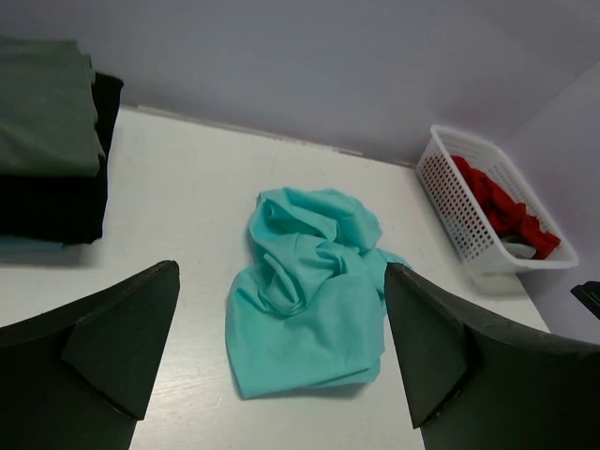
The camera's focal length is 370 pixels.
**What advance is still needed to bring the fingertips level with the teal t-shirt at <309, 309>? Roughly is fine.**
0.13 meters

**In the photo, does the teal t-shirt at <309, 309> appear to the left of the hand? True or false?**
false

